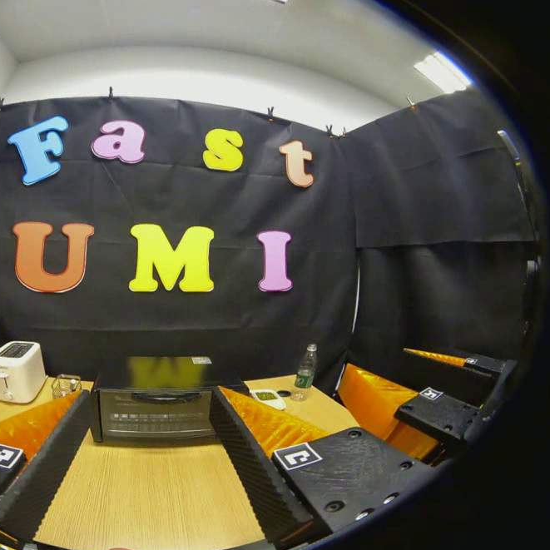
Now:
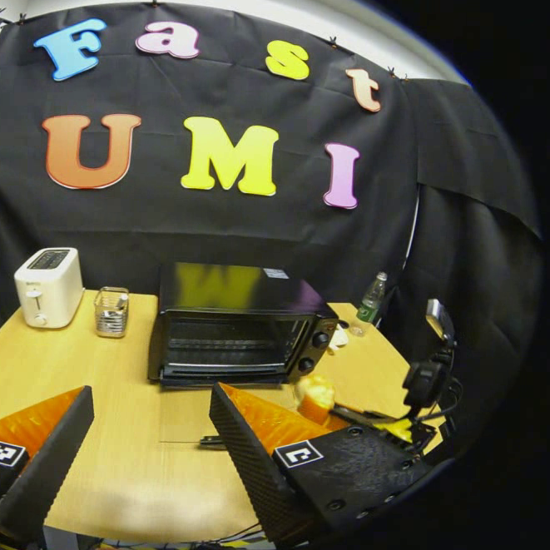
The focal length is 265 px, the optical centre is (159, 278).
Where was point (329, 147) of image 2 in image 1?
[261, 236]
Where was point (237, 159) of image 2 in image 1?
[177, 261]
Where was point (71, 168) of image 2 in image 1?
[36, 273]
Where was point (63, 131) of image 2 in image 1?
[30, 237]
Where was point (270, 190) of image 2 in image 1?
[209, 287]
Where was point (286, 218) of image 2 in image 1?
[224, 309]
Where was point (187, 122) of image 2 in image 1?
[133, 230]
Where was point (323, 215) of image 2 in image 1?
[261, 299]
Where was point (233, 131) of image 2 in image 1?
[173, 235]
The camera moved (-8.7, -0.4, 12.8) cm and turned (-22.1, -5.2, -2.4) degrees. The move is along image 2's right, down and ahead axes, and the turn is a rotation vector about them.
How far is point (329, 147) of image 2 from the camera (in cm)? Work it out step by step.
Match in image 1: (261, 236)
Lens distortion: too large to triangulate
Estimated depth ≈ 67.7 cm
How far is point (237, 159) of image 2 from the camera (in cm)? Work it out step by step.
Match in image 1: (177, 261)
Lens distortion: too large to triangulate
Estimated depth ≈ 73.7 cm
